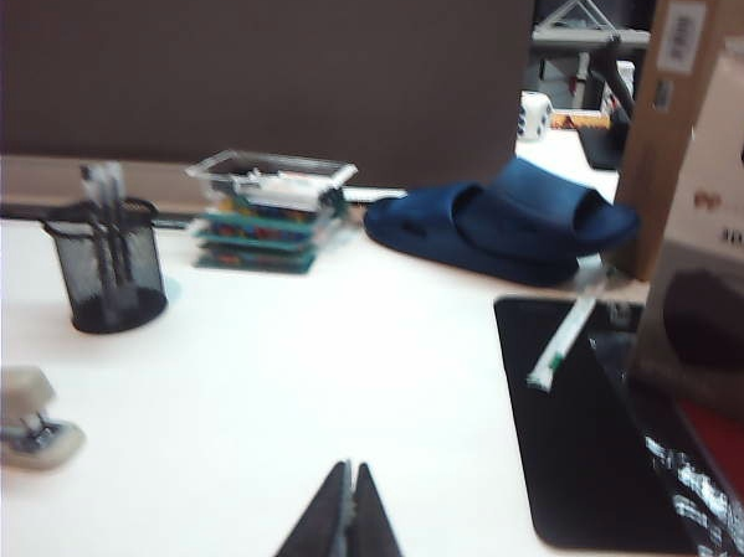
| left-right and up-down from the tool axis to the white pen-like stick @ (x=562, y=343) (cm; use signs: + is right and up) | (+14.2, -24.5) |
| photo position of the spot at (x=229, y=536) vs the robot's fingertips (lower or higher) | lower |
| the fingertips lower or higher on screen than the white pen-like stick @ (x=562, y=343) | lower |
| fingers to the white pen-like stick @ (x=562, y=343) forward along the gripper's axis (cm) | 32.9 |
